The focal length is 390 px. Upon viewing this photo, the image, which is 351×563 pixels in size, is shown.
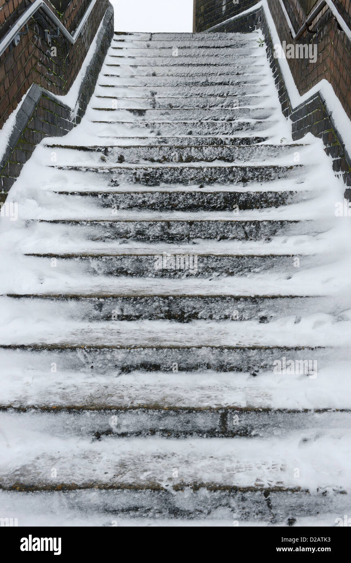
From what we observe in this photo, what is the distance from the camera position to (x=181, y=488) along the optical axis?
54.9 inches

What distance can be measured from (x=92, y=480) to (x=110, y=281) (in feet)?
3.34

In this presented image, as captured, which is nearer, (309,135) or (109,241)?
(109,241)

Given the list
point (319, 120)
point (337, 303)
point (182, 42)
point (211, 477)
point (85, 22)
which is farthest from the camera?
point (182, 42)

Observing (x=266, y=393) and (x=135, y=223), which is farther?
(x=135, y=223)

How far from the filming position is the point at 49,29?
308 cm

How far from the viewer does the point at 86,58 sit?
400 centimetres

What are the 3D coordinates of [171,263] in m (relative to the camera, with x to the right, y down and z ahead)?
(-0.02, -0.10, 2.13)

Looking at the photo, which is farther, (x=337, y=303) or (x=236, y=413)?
(x=337, y=303)

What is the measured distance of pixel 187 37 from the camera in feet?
16.1

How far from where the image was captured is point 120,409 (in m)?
1.58

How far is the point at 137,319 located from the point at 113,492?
2.63 ft

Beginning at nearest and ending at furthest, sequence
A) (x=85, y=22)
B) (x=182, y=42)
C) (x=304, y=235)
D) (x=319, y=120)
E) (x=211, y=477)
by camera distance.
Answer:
(x=211, y=477) < (x=304, y=235) < (x=319, y=120) < (x=85, y=22) < (x=182, y=42)

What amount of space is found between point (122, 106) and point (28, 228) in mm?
2138

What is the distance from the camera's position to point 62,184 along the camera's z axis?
2.58 m

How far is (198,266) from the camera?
84.0 inches

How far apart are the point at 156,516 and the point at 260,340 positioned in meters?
0.84

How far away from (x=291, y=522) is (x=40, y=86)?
3.08 meters

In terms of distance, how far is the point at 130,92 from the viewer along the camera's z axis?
404cm

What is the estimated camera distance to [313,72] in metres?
3.08

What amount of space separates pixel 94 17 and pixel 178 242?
140 inches

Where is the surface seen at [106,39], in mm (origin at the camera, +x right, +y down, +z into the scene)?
(-835, -2929, 4707)

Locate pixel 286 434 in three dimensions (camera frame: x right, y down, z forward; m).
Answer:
(0.46, 0.63, 1.60)
